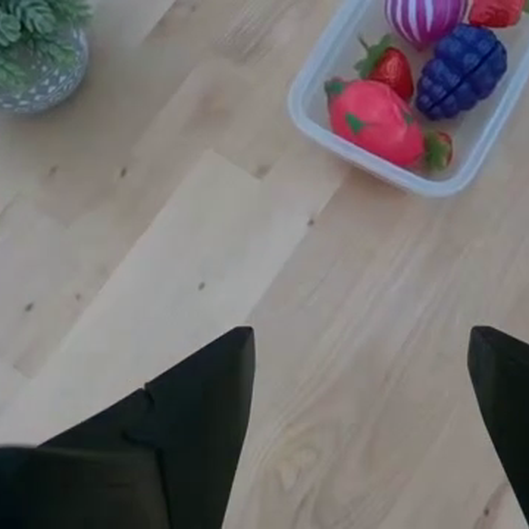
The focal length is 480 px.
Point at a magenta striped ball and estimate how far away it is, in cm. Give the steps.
Location: (422, 30)
Edge pixels: (390, 24), (456, 24)
Apparent size = 456 − 390 = 66 px
True size ≈ 4.3 cm
Depth = focal length × true size ÷ apparent size = 480 × 4.3 ÷ 66 = 31.3 cm
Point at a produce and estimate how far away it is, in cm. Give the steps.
Location: (463, 71)
Edge pixels: (434, 57), (490, 94)
Apparent size = √((490 − 434)² + (94 − 57)²) = 67 px
True size ≈ 4.3 cm
Depth = focal length × true size ÷ apparent size = 480 × 4.3 ÷ 67 = 30.8 cm
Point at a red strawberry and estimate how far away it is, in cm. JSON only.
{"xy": [382, 66], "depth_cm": 31.2}
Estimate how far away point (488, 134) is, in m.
0.280
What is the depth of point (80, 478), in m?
0.043
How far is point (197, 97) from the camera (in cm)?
34.4
